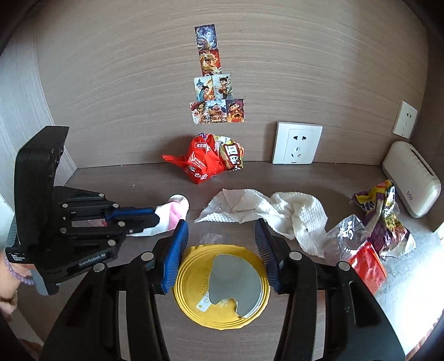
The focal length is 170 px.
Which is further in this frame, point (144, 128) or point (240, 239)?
point (144, 128)

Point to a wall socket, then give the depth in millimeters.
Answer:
(297, 144), 269 millimeters

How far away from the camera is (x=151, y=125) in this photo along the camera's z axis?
0.880 ft

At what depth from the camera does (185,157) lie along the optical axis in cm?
25.5

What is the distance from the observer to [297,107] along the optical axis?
9.13 inches

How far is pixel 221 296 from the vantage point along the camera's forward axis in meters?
0.08

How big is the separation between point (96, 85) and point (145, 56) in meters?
0.11

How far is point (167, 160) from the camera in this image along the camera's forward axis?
258 mm

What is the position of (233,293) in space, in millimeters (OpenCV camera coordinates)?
(7, 65, 85)

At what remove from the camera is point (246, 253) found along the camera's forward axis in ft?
0.32

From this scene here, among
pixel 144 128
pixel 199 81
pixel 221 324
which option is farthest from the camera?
pixel 144 128

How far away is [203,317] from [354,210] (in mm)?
270

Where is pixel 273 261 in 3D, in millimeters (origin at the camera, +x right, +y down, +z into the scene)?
(26, 40, 78)

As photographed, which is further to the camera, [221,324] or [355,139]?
[355,139]

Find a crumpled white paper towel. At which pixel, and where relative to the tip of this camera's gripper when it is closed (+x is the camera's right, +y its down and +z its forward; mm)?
(266, 211), offset (53, -2, 69)

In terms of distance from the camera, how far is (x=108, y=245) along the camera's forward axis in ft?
0.36

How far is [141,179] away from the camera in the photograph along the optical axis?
0.967ft

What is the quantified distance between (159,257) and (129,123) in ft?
0.90

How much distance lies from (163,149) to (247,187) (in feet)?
0.56

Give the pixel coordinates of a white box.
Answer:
[414,179]

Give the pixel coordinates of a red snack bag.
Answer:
(211, 161)
